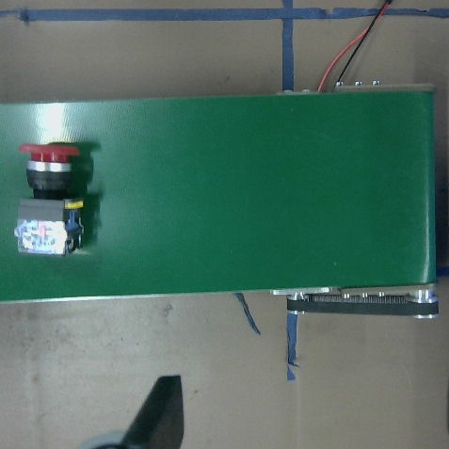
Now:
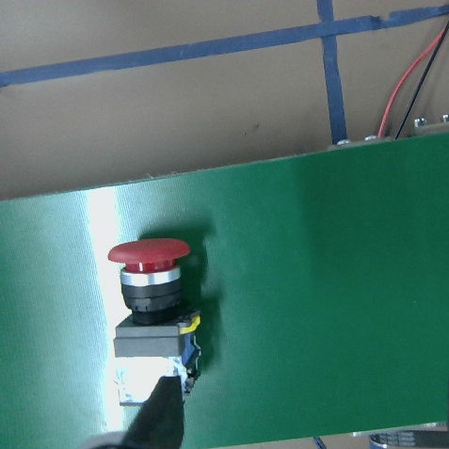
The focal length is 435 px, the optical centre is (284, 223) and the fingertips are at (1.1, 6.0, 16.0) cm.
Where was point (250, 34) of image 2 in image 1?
[231, 8]
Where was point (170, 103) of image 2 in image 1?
[164, 52]
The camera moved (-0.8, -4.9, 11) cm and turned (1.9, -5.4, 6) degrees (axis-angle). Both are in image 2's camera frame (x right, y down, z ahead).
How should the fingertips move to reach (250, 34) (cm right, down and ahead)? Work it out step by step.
Match in image 1: (231, 8)
Lens distortion: small
Corrected for the turn = (231, 8) rotated by (-1.9, 5.4, -6) degrees = (252, 32)
Parallax in x = 252 - 250 = 2 px, too small to triangulate
Depth ≈ 29.6 cm
Right of the camera = (x - centre x) · depth / focal length = (250 - 284) · 29.6 / 435 = -2.3 cm
Down from the camera = (y - centre y) · depth / focal length = (34 - 223) · 29.6 / 435 = -12.9 cm
Offset = (right, down, depth) - fingertips = (-2.3, -12.9, 29.6) - (1.1, 6.0, 16.0) = (-3.4, -18.9, 13.6) cm
Between the fingers? no
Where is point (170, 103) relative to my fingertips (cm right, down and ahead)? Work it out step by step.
Match in image 1: (164, 52)
Lens distortion: small
Corrected for the turn = (164, 52) rotated by (-1.9, 5.4, -6) degrees = (192, 83)
Parallax in x = 192 - 170 = 22 px
Pixels from centre = 192 - 284 = -92 px
Depth = (focal length · move right - pixels from centre · move ahead) / parallax = (435 · (-0.8) - (-92) · 11) / 22 = (-348 - (-1012)) / 22 = 664 / 22 = 30.2 cm
Right of the camera = (x - centre x) · depth / focal length = (170 - 284) · 30.2 / 435 = -7.9 cm
Down from the camera = (y - centre y) · depth / focal length = (103 - 223) · 30.2 / 435 = -8.3 cm
Offset = (right, down, depth) - fingertips = (-7.9, -8.3, 30.2) - (1.1, 6.0, 16.0) = (-9.0, -14.3, 14.2) cm
Between the fingers? no
